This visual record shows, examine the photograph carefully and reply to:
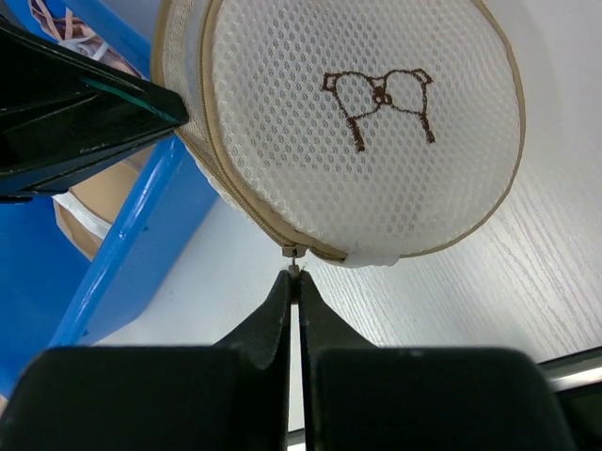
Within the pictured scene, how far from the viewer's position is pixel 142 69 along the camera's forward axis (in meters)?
0.204

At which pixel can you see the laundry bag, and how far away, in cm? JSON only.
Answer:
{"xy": [376, 150], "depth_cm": 15.5}

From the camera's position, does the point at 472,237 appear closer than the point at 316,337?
No

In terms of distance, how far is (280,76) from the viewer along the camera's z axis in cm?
14.4

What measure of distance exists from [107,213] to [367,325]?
251 mm

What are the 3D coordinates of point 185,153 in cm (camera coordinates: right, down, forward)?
(-6.6, -4.2, 21.3)

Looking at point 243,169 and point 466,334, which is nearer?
point 243,169

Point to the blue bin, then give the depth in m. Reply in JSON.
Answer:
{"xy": [122, 235], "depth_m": 0.227}

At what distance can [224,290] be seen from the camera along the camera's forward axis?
35.2 cm

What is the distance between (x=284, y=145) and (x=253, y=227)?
19.8 cm

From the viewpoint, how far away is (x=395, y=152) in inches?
6.22

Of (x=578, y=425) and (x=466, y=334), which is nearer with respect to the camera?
(x=578, y=425)

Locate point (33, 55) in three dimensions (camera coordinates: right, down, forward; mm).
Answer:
(-102, -65, 140)

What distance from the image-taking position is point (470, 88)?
0.579 feet

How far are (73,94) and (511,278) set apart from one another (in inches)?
10.71

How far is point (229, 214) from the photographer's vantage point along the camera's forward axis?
34.2cm

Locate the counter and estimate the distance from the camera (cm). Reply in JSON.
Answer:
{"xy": [470, 282], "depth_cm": 26.1}

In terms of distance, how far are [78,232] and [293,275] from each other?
0.305m

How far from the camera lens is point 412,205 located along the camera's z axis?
0.524 feet

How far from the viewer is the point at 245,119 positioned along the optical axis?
0.446 ft
